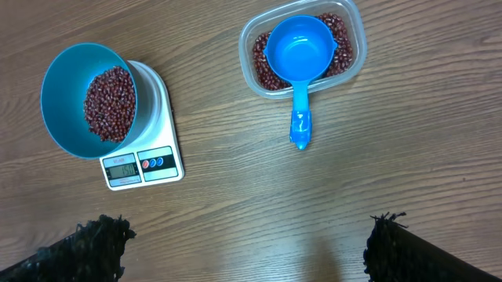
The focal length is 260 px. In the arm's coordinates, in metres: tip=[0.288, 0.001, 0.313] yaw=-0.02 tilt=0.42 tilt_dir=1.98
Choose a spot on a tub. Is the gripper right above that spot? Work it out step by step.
Tub: at (245, 56)
Where the gripper would land: (286, 152)
Gap right in the image ≈ -0.055 m
Gap up in the image ≈ 0.136 m
Image right, in the arm's axes = (cos(yaw), sin(yaw)) = (cos(-0.02), sin(-0.02)) = (1.000, -0.020)
Image up, in the arm's axes = (-sin(yaw), cos(yaw)) = (0.020, 1.000)
Move = gap right × image right + gap up × image up = -0.055 × (1.000, -0.020) + 0.136 × (0.020, 1.000) = (-0.052, 0.137) m
New position = tip + move = (0.288, 0.001) + (-0.052, 0.137) = (0.236, 0.138) m
Distance to move = √((-0.052)² + 0.137²) = 0.147 m
Lined up (within 0.02 m)? 0.147 ≥ 0.02, so no
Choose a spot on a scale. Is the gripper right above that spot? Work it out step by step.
Scale: at (161, 102)
Where the gripper would land: (286, 152)
Gap right in the image ≈ -0.208 m
Gap up in the image ≈ 0.081 m
Image right, in the arm's axes = (cos(yaw), sin(yaw)) = (cos(-0.02), sin(-0.02)) = (1.000, -0.020)
Image up, in the arm's axes = (-sin(yaw), cos(yaw)) = (0.020, 1.000)
Move = gap right × image right + gap up × image up = -0.208 × (1.000, -0.020) + 0.081 × (0.020, 1.000) = (-0.206, 0.085) m
New position = tip + move = (0.288, 0.001) + (-0.206, 0.085) = (0.082, 0.086) m
Distance to move = √((-0.206)² + 0.085²) = 0.223 m
Lined up (within 0.02 m)? 0.223 ≥ 0.02, so no
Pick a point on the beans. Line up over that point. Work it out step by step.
Beans: at (110, 102)
Where the gripper would land: (286, 152)
Gap right in the image ≈ -0.280 m
Gap up in the image ≈ 0.078 m
Image right, in the arm's axes = (cos(yaw), sin(yaw)) = (cos(-0.02), sin(-0.02)) = (1.000, -0.020)
Image up, in the arm's axes = (-sin(yaw), cos(yaw)) = (0.020, 1.000)
Move = gap right × image right + gap up × image up = -0.280 × (1.000, -0.020) + 0.078 × (0.020, 1.000) = (-0.278, 0.084) m
New position = tip + move = (0.288, 0.001) + (-0.278, 0.084) = (0.010, 0.085) m
Distance to move = √((-0.278)² + 0.084²) = 0.290 m
Lined up before the move (within 0.02 m)? 0.290 ≥ 0.02, so no
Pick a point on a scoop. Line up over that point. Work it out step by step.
Scoop: at (300, 55)
Where the gripper would land: (286, 152)
Gap right in the image ≈ 0.018 m
Gap up in the image ≈ 0.145 m
Image right, in the arm's axes = (cos(yaw), sin(yaw)) = (cos(-0.02), sin(-0.02)) = (1.000, -0.020)
Image up, in the arm's axes = (-sin(yaw), cos(yaw)) = (0.020, 1.000)
Move = gap right × image right + gap up × image up = 0.018 × (1.000, -0.020) + 0.145 × (0.020, 1.000) = (0.021, 0.145) m
New position = tip + move = (0.288, 0.001) + (0.021, 0.145) = (0.309, 0.146) m
Distance to move = √(0.021² + 0.145²) = 0.147 m
Lined up before the move (within 0.02 m)? 0.147 ≥ 0.02, so no
